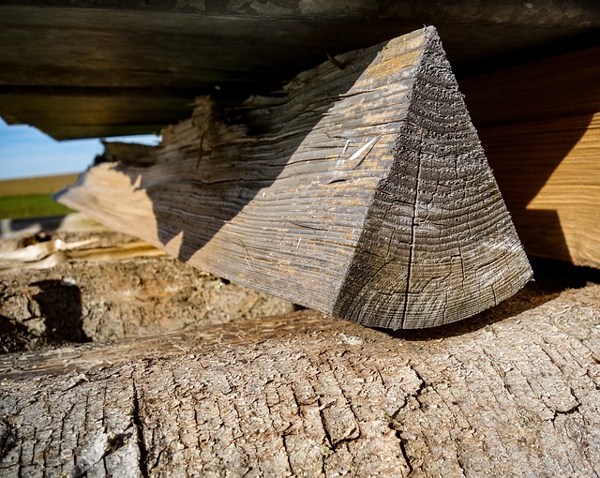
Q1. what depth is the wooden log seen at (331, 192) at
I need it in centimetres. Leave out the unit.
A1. 57.7

